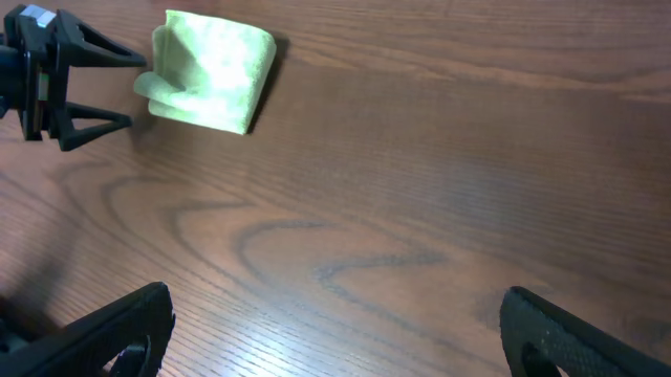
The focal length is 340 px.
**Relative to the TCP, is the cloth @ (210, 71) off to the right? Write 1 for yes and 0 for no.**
0

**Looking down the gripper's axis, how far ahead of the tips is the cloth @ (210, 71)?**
about 33.8 cm

